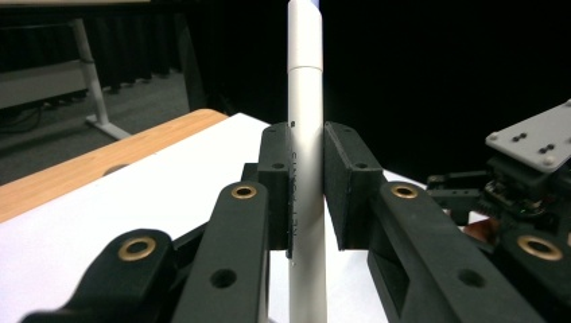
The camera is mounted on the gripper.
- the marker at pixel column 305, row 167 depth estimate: 10 cm
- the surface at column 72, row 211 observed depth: 34 cm
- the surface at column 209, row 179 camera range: 41 cm
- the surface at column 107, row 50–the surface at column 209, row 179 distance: 216 cm
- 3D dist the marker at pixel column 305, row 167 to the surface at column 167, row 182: 34 cm
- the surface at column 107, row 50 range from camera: 205 cm
